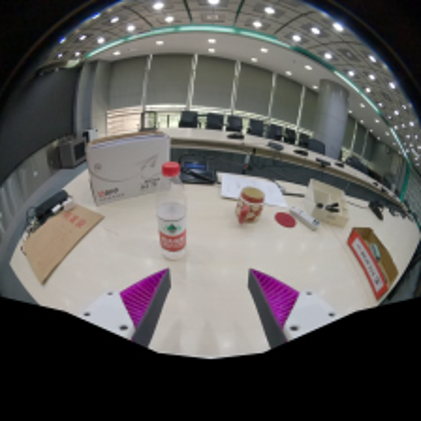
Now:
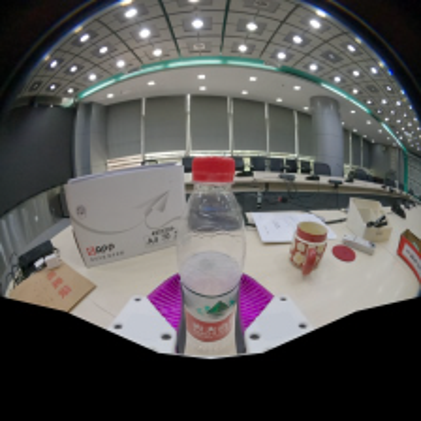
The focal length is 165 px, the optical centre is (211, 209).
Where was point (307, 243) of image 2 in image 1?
[244, 201]
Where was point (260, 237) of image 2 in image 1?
[221, 193]
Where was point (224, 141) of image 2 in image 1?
[226, 101]
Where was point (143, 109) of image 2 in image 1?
[149, 64]
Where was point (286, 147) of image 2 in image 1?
[288, 117]
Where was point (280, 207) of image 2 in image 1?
[267, 172]
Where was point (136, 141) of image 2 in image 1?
[137, 94]
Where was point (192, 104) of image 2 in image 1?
[199, 63]
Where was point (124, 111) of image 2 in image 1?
[130, 66]
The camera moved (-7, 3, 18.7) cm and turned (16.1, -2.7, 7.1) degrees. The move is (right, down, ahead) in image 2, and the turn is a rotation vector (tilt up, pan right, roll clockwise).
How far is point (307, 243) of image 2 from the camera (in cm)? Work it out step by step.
Match in image 1: (244, 201)
Lens distortion: too large to triangulate
Depth by eye ≈ 29.9 cm
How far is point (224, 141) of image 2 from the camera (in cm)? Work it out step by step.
Match in image 1: (226, 101)
Lens distortion: too large to triangulate
Depth by eye ≈ 500.4 cm
